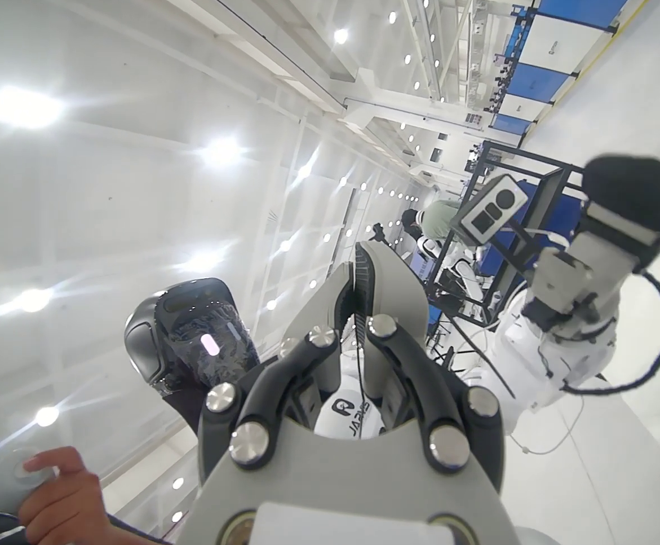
Q1. Which sits further from the lens, point [612, 20] or point [346, 404]?
Options: point [612, 20] | point [346, 404]
A1. point [612, 20]

Q2. How far off is point [162, 490] from point [582, 401]?
Options: 9.90 metres | 3.29 metres | 1.90 metres | 5.71 metres
A2. 5.71 metres

Q3. Find the distance between point [349, 398] and the camera.
Options: 0.90 metres | 1.82 metres | 0.44 metres
A3. 0.44 metres

Q4. camera to point [582, 401] distance pls
Options: 1.49 metres | 2.38 metres
A4. 1.49 metres

